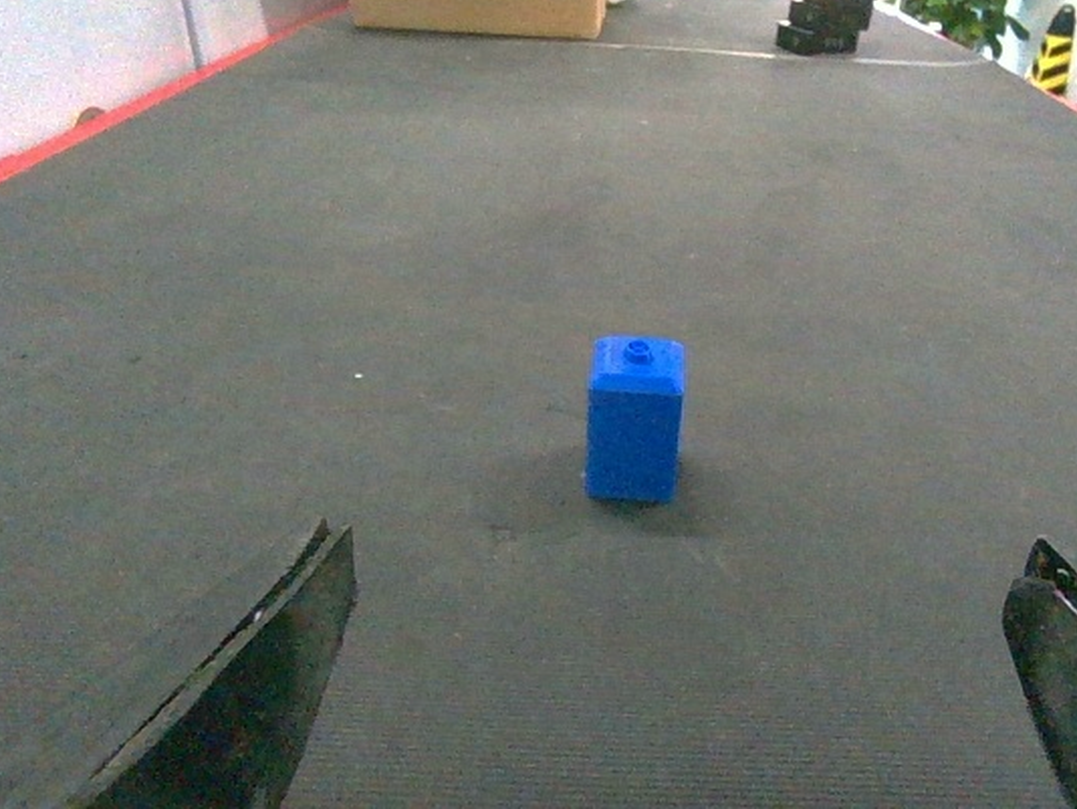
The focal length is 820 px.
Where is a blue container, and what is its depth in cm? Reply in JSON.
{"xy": [636, 376], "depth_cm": 37.9}
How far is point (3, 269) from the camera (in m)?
0.600
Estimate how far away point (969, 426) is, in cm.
47.7
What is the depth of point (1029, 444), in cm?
46.6
